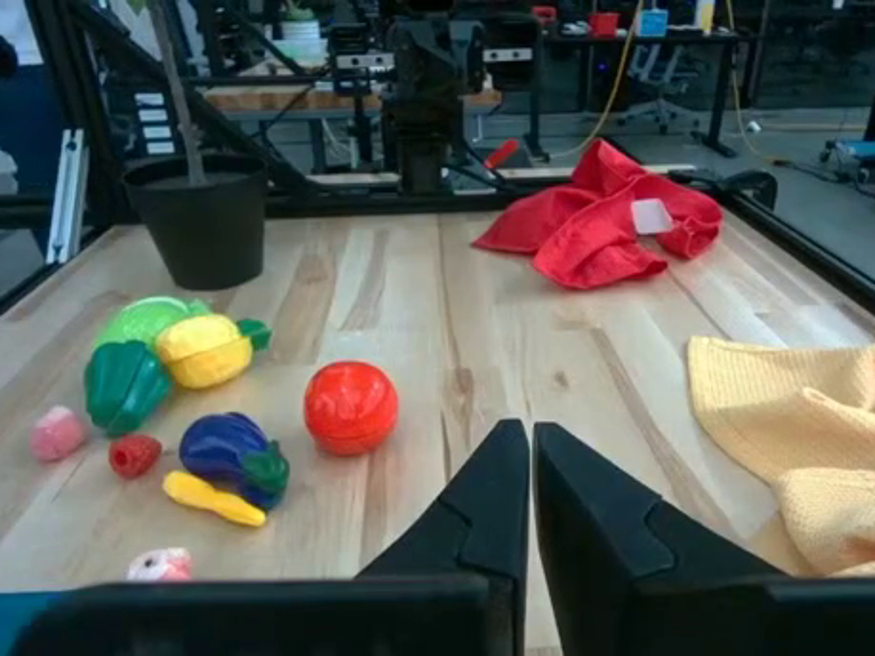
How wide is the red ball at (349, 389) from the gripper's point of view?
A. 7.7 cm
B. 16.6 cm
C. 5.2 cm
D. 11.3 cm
C
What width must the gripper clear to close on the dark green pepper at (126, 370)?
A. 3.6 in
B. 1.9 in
B
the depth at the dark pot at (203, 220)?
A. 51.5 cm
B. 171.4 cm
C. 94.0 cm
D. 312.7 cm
A
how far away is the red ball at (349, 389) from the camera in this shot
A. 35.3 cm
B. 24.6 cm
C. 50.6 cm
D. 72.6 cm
A
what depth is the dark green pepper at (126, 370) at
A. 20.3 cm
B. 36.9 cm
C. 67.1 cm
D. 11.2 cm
B
